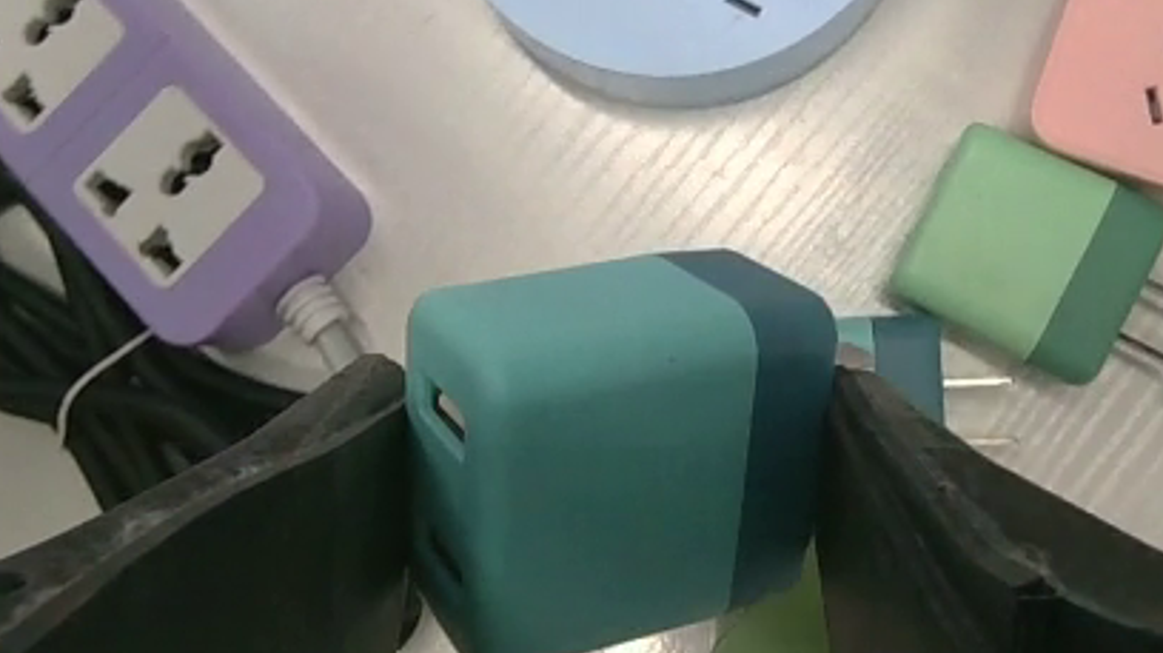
To wedge a folded napkin into the gap between the teal plug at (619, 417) and the purple power strip, which side of the purple power strip should it go against, from the camera's view: right or left?
right

Suppose something hits the teal plug on the side opposite the purple power strip. Does the teal plug move left or right in the image?
left

Suppose the purple power strip and the teal plug traded spots. Would the purple power strip then be nearer the camera than the teal plug?
yes

A list sorted from nearest to farthest from the camera puts the teal plug before the purple power strip. Is that order correct or wrong?
correct

